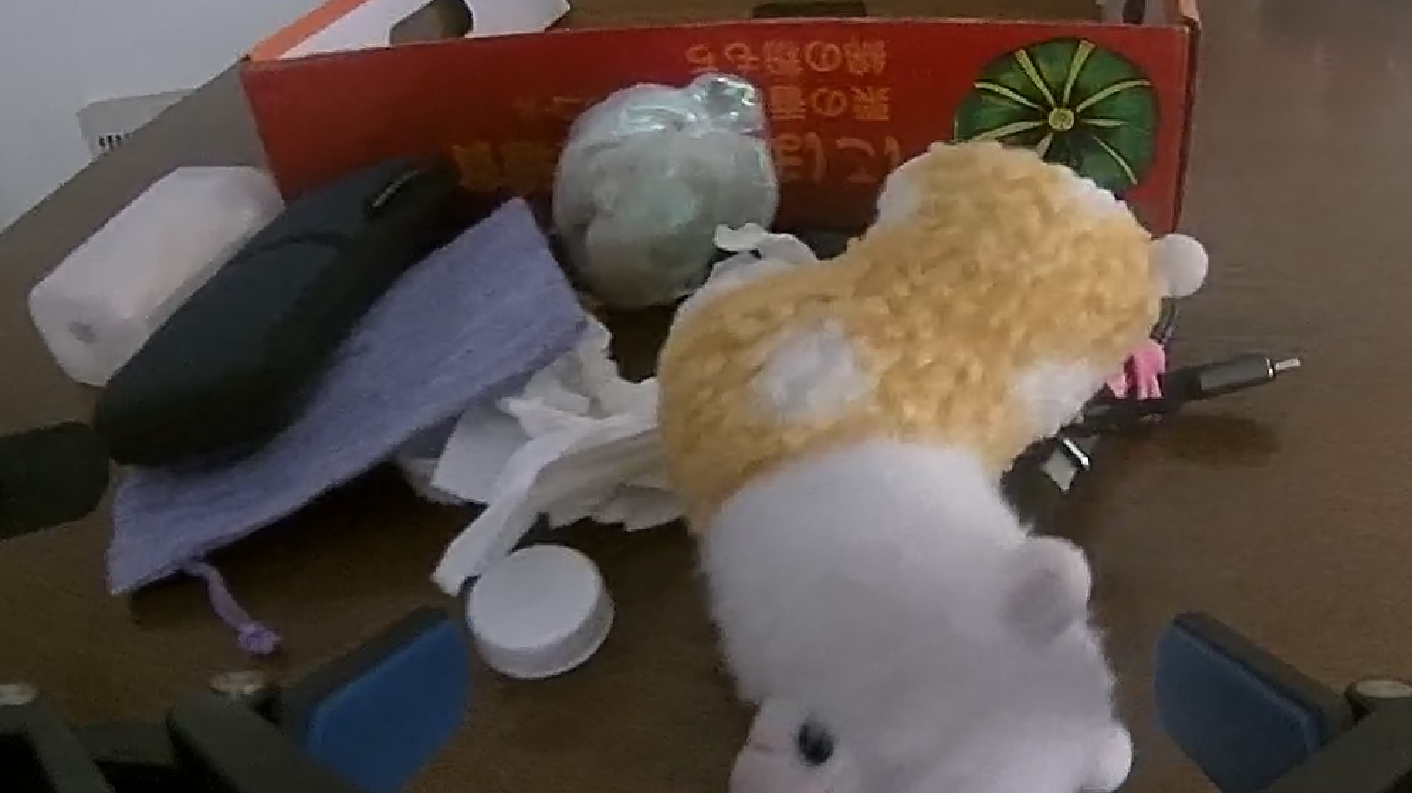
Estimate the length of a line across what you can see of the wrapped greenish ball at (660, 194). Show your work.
Physical size ≈ 6.3 cm
Endpoints: (552, 209), (777, 178)
Size in the image = √((777 - 552)² + (209 - 178)²) = 227 px
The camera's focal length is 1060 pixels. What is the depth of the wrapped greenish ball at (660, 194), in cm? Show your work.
Distance = focal length · physical size / size in the image = 1060 · 6.3 / 227 = 29.4 cm
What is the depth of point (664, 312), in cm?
30.5
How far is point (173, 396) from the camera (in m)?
0.234
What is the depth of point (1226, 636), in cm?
11.3
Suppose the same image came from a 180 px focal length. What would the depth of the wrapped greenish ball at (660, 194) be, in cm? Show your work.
Distance = focal length · physical size / size in the image = 180 · 6.3 / 227 = 5.0 cm
